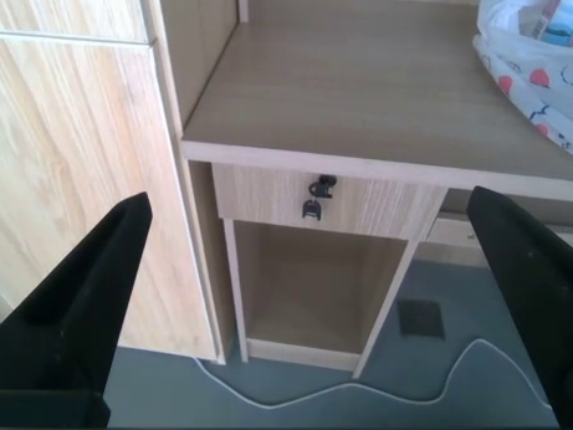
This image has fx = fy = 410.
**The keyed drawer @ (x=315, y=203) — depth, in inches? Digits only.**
19.4

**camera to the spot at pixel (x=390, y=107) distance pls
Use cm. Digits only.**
50.8

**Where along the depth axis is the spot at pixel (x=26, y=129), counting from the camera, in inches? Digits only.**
18.1

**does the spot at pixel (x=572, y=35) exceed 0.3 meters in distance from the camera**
yes

